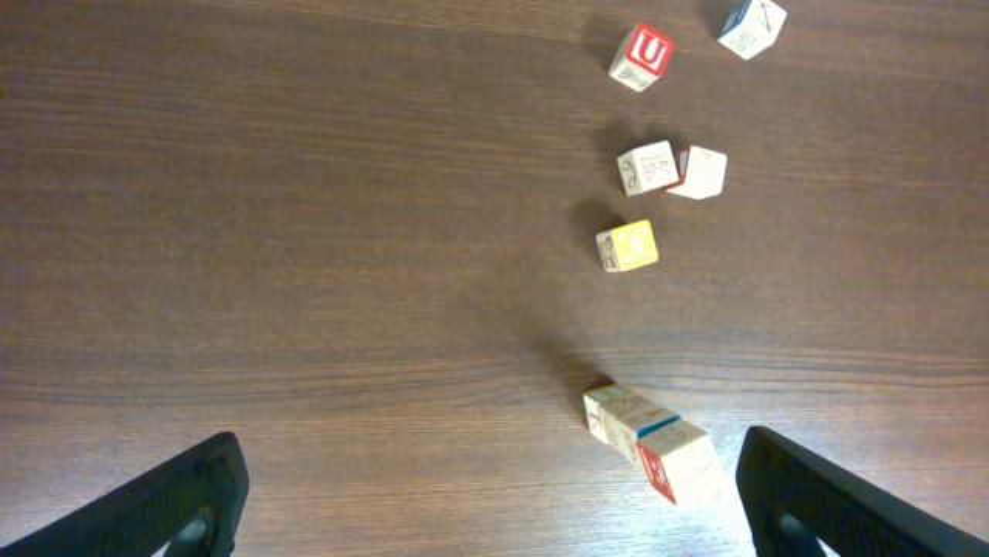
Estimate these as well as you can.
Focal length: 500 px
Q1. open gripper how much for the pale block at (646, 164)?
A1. about 3.8 centimetres

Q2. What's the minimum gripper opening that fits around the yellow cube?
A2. about 3.8 centimetres

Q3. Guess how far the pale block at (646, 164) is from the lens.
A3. about 36.2 centimetres

